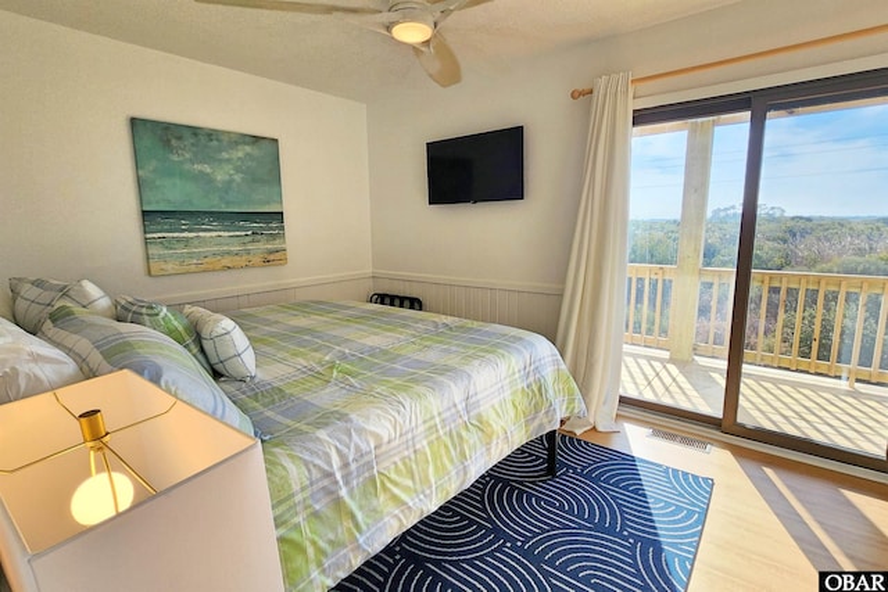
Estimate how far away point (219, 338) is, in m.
1.626
